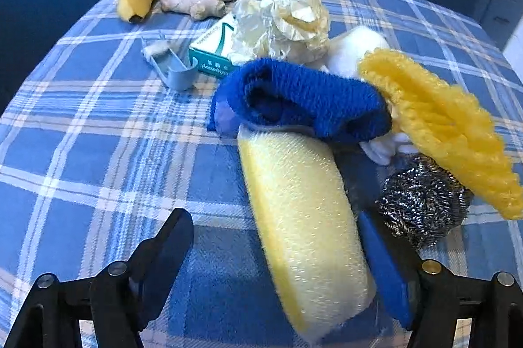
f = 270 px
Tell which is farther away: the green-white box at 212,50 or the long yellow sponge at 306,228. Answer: the green-white box
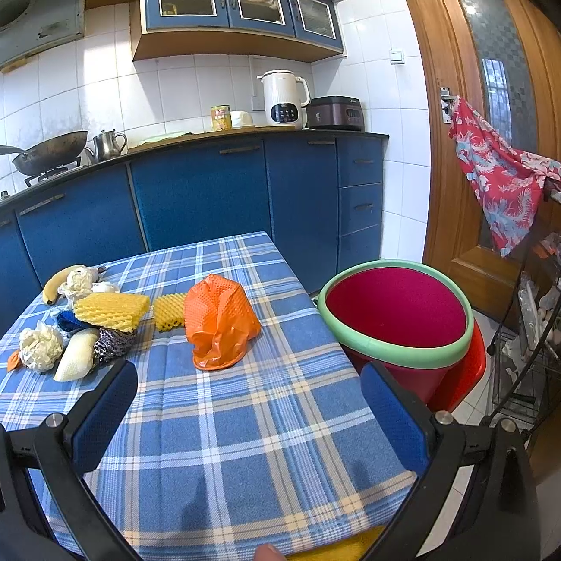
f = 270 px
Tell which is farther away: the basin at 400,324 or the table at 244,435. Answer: the basin
